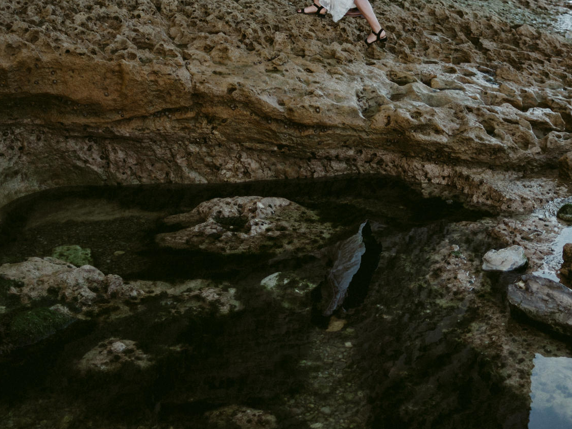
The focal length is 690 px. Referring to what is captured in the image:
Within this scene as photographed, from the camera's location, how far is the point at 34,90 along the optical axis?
530 cm

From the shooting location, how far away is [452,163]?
5.63 meters

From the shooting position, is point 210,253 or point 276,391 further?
point 210,253

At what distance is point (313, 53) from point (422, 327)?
2.93 metres

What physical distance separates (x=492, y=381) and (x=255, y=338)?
1387mm

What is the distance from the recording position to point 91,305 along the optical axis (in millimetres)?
4375

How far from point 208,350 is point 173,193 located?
2.04 meters

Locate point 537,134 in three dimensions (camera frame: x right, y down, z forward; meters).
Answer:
(2.22, -0.71, 5.88)

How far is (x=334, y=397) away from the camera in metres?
3.56

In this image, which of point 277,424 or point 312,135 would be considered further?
point 312,135

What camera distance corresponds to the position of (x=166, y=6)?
599 centimetres

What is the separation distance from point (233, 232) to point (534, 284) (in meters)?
2.13

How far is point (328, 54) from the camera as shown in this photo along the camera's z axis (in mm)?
6083

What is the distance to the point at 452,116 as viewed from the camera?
18.5 feet

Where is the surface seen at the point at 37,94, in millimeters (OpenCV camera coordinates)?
(-1836, -886, 5345)

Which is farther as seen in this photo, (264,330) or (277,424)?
(264,330)

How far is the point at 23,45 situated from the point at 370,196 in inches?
110

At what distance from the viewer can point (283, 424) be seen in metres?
3.42

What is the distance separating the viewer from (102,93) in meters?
5.39

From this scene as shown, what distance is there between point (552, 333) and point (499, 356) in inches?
15.9

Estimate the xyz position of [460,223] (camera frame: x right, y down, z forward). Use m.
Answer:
(1.33, 0.07, 5.10)

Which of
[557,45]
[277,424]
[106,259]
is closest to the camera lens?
[277,424]

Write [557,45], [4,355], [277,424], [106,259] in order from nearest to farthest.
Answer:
[277,424] → [4,355] → [106,259] → [557,45]
